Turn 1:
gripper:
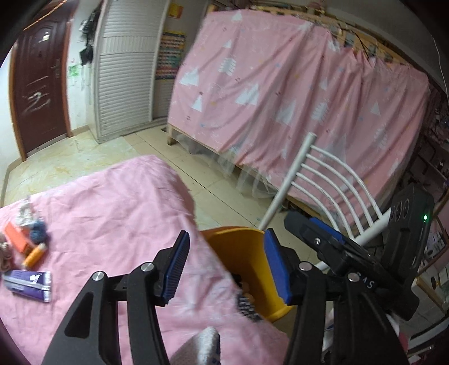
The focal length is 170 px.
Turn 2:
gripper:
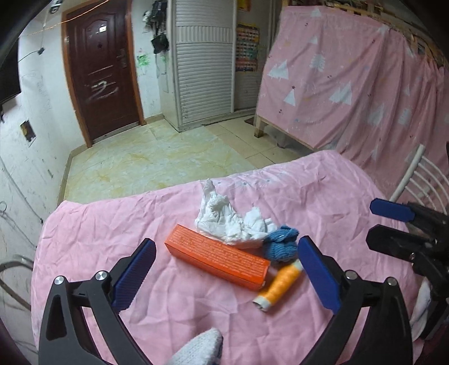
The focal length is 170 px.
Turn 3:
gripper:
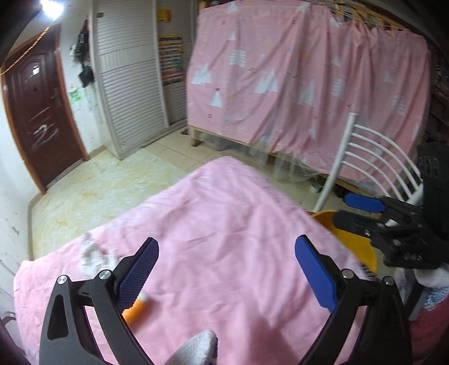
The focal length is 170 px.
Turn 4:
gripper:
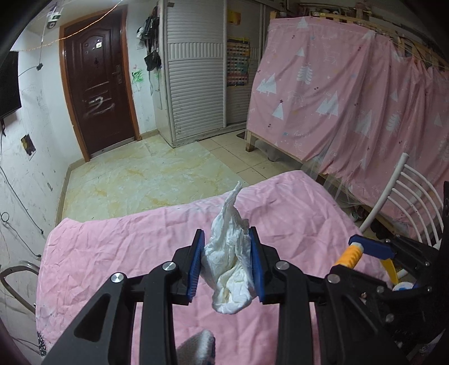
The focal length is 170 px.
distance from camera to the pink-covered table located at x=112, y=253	20.3 cm
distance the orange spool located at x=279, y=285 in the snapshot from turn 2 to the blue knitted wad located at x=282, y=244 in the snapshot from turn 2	3.8 cm
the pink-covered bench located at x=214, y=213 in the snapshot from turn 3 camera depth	23.9 cm
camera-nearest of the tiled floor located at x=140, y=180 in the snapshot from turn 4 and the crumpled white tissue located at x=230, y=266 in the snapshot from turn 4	the crumpled white tissue
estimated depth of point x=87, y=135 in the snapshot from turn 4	166.5 cm
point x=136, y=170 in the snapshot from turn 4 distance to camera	164.8 cm
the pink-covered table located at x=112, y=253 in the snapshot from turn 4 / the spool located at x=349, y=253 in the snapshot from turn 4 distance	30.1 cm
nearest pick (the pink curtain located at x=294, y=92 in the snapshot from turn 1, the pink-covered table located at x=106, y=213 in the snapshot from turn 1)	the pink-covered table
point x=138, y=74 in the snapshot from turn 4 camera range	161.9 cm
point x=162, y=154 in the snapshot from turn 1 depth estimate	166.3 cm
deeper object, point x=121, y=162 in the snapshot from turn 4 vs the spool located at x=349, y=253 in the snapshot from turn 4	point x=121, y=162 in the snapshot from turn 4
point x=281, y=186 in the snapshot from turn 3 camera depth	138.6 cm
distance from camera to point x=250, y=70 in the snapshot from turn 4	190.9 cm
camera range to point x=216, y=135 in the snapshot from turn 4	221.3 cm
